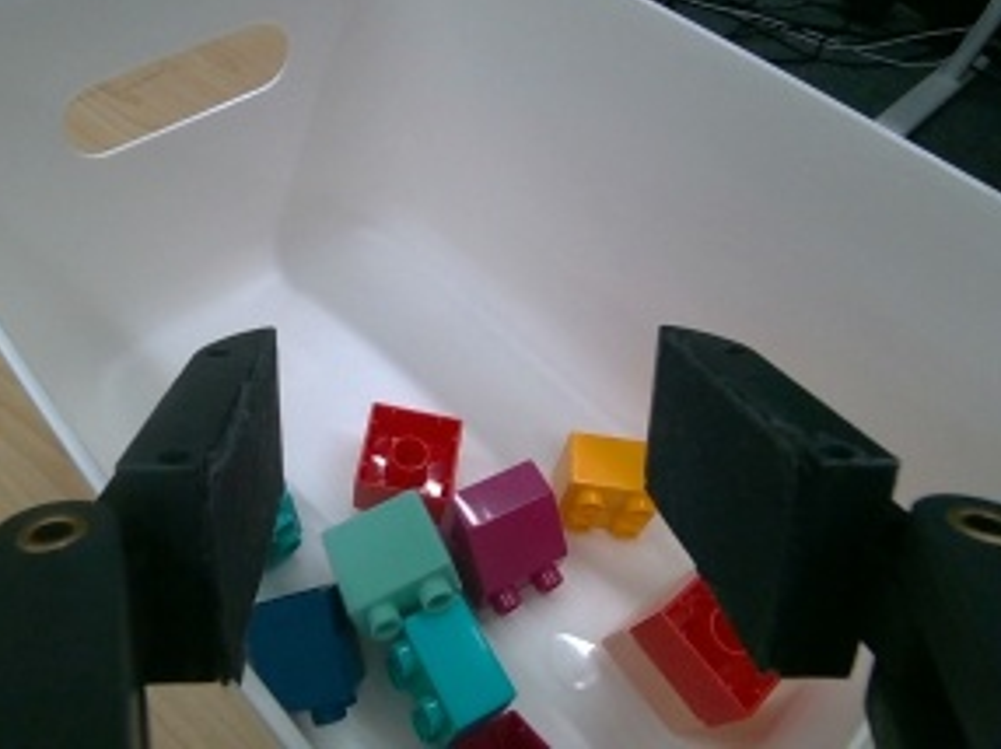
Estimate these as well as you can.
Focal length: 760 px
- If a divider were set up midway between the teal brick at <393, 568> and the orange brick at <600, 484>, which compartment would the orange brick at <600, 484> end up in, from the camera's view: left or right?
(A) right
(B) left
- (A) right
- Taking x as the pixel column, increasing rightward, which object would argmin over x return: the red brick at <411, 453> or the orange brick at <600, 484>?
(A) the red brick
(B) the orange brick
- (A) the red brick
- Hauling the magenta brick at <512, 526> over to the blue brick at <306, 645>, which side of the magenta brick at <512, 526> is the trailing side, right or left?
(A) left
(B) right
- (B) right
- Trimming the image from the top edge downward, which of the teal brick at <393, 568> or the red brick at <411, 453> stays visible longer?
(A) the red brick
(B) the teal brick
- (B) the teal brick
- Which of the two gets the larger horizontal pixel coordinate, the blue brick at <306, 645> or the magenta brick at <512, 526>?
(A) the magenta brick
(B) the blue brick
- (A) the magenta brick
